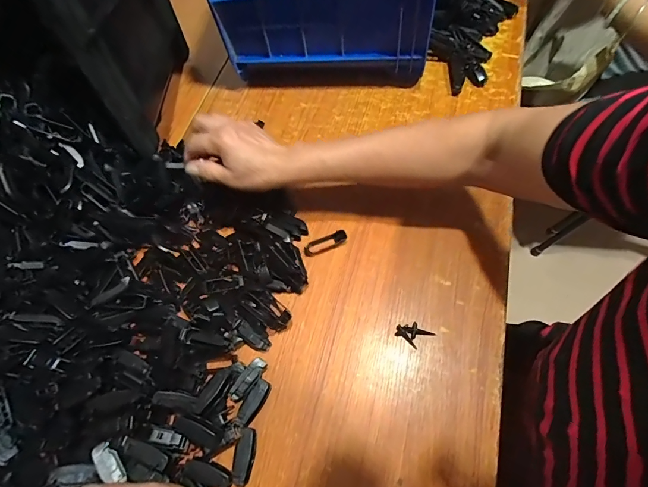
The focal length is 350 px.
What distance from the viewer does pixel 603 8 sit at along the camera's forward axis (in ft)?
1.823

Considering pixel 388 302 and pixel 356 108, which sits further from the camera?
pixel 356 108

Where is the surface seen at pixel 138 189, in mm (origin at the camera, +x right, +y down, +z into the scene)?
(-239, -69, 457)

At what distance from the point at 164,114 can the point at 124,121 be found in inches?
8.45

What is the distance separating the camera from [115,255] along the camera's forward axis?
43.5cm

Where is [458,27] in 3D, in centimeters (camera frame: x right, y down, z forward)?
(21.9, -35.1, 57.7)

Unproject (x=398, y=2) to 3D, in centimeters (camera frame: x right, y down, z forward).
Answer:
(9.9, -31.9, 47.0)

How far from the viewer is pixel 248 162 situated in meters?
0.396

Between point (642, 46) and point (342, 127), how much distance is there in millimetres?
487

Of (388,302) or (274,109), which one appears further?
(274,109)

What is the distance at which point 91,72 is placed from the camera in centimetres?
37.5

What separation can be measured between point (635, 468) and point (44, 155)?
0.613 m

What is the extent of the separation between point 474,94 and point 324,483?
0.551m

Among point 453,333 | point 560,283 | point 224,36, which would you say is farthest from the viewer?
point 560,283

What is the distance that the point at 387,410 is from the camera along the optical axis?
0.366 m

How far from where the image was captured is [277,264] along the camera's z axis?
425 mm

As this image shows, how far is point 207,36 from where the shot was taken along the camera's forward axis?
0.637 m

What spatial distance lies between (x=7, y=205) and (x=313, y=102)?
0.431 meters

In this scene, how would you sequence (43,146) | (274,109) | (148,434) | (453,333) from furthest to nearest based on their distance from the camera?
1. (274,109)
2. (43,146)
3. (453,333)
4. (148,434)

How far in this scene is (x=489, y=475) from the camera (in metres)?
0.333

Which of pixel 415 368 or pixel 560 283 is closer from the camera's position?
pixel 415 368

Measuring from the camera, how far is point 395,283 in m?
0.430
